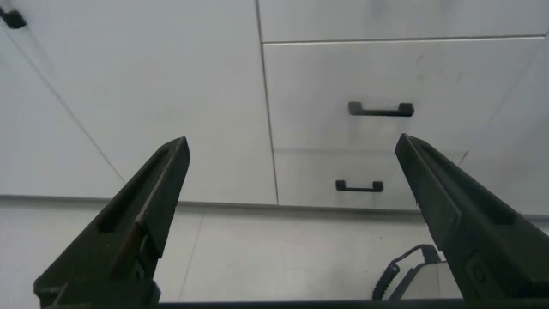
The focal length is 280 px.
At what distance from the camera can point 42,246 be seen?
73.0cm

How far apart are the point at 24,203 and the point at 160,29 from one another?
2.588 feet

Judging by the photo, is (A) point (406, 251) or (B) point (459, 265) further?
(A) point (406, 251)

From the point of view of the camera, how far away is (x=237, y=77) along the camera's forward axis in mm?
434

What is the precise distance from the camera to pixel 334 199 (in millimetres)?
663

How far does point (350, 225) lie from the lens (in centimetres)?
77.1

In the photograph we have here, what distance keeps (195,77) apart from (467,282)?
43.2cm

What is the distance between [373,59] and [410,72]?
0.061 m

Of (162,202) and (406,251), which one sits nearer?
(162,202)

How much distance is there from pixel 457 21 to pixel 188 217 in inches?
29.32

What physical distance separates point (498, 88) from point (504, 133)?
0.109 meters

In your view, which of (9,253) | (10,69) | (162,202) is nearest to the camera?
(162,202)

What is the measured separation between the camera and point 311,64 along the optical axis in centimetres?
41.1

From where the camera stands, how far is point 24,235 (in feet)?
2.468

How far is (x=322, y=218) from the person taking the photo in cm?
78.8

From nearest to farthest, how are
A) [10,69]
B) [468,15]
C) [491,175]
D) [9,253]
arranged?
[468,15]
[10,69]
[491,175]
[9,253]

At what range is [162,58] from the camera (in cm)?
41.8

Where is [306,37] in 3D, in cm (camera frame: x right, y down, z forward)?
(4.4, -16.7, 38.2)

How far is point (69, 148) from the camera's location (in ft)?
1.898

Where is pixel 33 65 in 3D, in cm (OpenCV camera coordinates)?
(-38.4, -14.9, 43.9)

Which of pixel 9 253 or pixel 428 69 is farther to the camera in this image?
pixel 9 253

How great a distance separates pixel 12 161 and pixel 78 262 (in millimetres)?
774

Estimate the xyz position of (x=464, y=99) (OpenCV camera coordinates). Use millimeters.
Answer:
(302, -95, 440)
